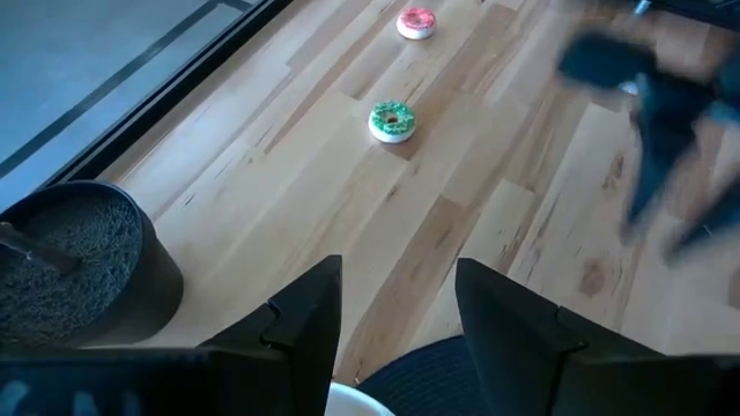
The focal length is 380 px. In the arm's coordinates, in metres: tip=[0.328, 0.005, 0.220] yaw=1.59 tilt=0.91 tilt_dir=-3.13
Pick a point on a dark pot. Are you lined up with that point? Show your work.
Dark pot: at (134, 307)
Spot straight below the gripper: (385, 384)
Offset right in the image ~ -0.173 m
Offset up in the image ~ 0.038 m
Image right, in the arm's axes = (cos(yaw), sin(yaw)) = (cos(1.59), sin(1.59)) = (-0.019, 1.000)
Image up, in the arm's axes = (-sin(yaw), cos(yaw)) = (-1.000, -0.019)
Move = offset right * image right + offset up * image up = -0.173 * (-0.019, 1.000) + 0.038 * (-1.000, -0.019) = (-0.035, -0.174) m
Target = tip + move = (0.328, 0.005) + (-0.035, -0.174) = (0.293, -0.169) m
Distance to move = sqrt((-0.035)**2 + (-0.174)**2) = 0.177 m
Lined up (within 0.02 m)? 0.177 >= 0.02, so no
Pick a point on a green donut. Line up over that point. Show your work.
Green donut: at (394, 119)
Spot straight below the gripper: (385, 384)
Offset right in the image ~ 0.015 m
Offset up in the image ~ 0.254 m
Image right, in the arm's axes = (cos(yaw), sin(yaw)) = (cos(1.59), sin(1.59)) = (-0.019, 1.000)
Image up, in the arm's axes = (-sin(yaw), cos(yaw)) = (-1.000, -0.019)
Move = offset right * image right + offset up * image up = 0.015 * (-0.019, 1.000) + 0.254 * (-1.000, -0.019) = (-0.254, 0.010) m
Target = tip + move = (0.328, 0.005) + (-0.254, 0.010) = (0.074, 0.015) m
Distance to move = sqrt((-0.254)**2 + 0.010**2) = 0.254 m
Lined up before the move (within 0.02 m)? 0.254 >= 0.02, so no
